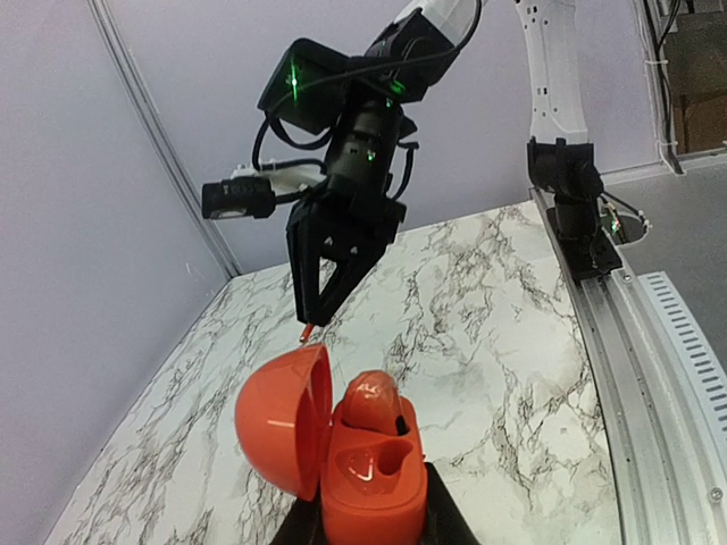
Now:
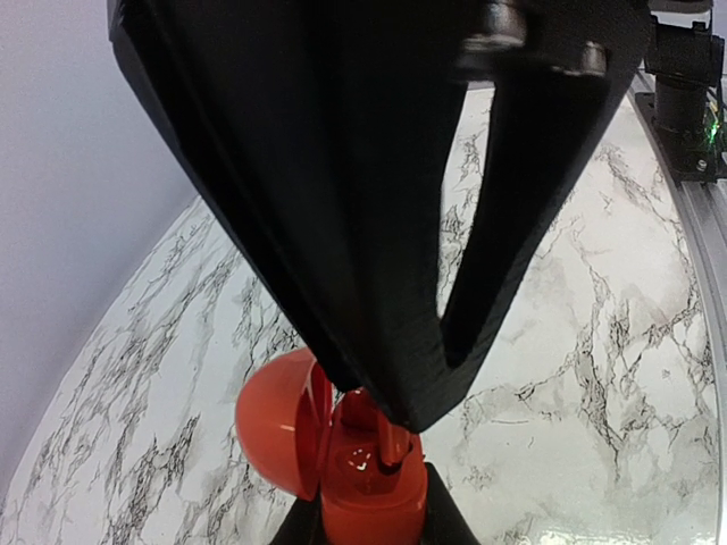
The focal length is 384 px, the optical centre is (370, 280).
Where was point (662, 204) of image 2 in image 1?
[562, 304]
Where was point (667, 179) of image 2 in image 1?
[568, 282]
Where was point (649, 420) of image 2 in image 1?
[552, 465]
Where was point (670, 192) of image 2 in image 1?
[569, 292]
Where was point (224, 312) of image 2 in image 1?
[225, 430]
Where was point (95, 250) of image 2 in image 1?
[102, 378]
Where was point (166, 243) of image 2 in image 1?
[164, 375]
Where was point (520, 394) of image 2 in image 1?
[453, 462]
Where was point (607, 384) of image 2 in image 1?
[517, 445]
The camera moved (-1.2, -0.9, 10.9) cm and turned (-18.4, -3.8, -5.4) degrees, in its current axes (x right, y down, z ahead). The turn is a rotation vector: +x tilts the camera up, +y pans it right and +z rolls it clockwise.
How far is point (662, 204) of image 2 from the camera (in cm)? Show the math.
In image 1: (562, 304)
Lens distortion: too large to triangulate
Estimated depth: about 26.6 cm
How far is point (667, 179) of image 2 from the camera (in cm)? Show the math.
In image 1: (568, 282)
Lens distortion: too large to triangulate
Estimated depth: about 28.6 cm
